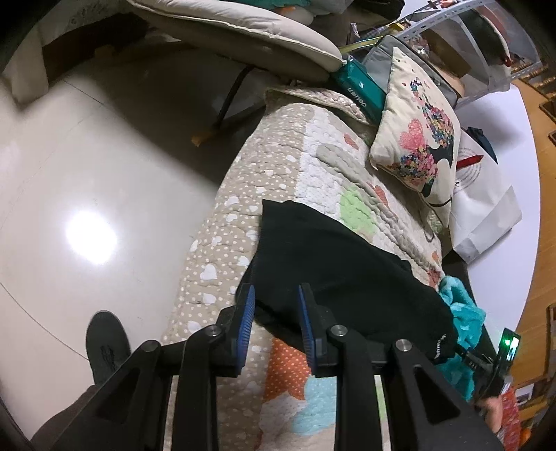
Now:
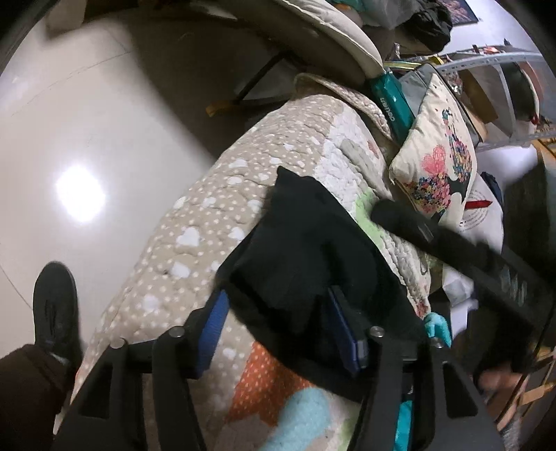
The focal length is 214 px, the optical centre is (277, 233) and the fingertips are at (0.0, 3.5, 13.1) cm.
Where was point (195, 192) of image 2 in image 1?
[203, 234]
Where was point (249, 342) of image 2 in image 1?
[269, 338]
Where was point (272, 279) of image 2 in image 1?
[275, 292]
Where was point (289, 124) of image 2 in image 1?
[266, 148]
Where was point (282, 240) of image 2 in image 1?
[275, 262]
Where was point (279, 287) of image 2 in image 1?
[281, 297]
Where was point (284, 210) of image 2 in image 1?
[272, 238]
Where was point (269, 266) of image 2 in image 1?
[269, 283]
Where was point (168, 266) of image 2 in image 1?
[199, 297]
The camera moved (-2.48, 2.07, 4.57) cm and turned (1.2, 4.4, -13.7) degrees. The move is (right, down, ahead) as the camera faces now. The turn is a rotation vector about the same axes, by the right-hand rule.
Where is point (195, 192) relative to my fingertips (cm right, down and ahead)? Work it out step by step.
Match in image 1: (203, 234)
Lens distortion: too large to triangulate
Depth ≈ 17.7 cm
Right of the camera ≈ -7.3 cm
Down from the camera ≈ -3.7 cm
From the fingertips = (right, down, depth) - fingertips = (-7.3, -3.7, 17.7) - (0.0, 3.5, 13.1) = (-7.3, -7.2, 4.6) cm
Between the fingers? no
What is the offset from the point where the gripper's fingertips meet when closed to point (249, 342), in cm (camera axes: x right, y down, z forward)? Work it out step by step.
Match in image 1: (269, 338)
Lens distortion: too large to triangulate
Depth ≈ 12.7 cm
Right of the camera ≈ -1.9 cm
Down from the camera ≈ 7.2 cm
From the fingertips = (right, down, depth) - fingertips = (-1.9, 7.2, 12.7) - (0.0, 3.5, 13.1) = (-1.9, 3.7, -0.4) cm
Between the fingers? no
